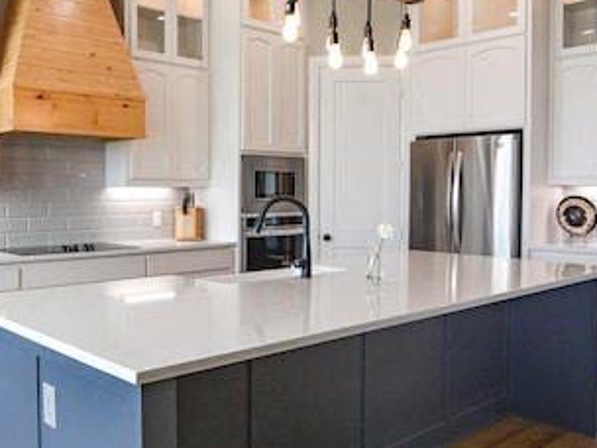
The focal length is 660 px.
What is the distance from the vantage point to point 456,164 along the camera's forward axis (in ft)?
16.1

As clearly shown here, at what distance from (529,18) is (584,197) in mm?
1299

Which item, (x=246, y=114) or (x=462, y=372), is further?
(x=246, y=114)

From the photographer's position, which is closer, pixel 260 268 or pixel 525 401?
pixel 525 401

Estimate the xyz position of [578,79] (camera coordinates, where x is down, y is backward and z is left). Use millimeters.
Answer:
(-978, -4750, -1852)

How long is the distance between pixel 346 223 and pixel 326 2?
1.77 metres

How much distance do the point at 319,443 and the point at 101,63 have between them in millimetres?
2666

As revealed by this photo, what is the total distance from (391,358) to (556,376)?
118cm

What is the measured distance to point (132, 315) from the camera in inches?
77.7

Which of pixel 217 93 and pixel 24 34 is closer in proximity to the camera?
pixel 24 34

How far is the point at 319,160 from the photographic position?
5.32m

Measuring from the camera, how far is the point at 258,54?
492 centimetres

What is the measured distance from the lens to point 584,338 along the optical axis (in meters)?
3.55

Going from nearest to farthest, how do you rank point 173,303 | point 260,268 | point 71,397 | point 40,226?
point 71,397
point 173,303
point 40,226
point 260,268

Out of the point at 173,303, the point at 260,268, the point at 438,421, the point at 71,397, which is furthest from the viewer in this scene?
the point at 260,268

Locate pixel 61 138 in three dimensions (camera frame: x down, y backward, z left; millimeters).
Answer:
(-571, -4259, 1584)

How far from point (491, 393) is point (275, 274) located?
4.63 feet

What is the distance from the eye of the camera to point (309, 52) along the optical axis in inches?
211

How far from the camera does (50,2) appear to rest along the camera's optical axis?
12.5 ft

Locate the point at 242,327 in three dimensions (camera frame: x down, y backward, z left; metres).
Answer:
(0.29, -1.87, 0.16)

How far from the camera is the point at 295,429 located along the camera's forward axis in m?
2.47

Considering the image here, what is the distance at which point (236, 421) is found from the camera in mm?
2258

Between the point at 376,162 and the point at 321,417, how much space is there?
3.03 m
